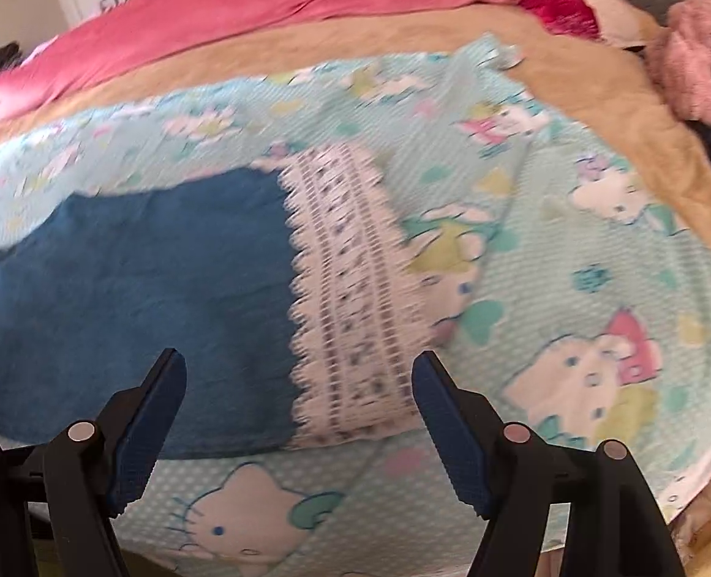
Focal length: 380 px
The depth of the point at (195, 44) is 618mm.
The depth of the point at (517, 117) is 328mm.
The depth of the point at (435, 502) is 151mm.
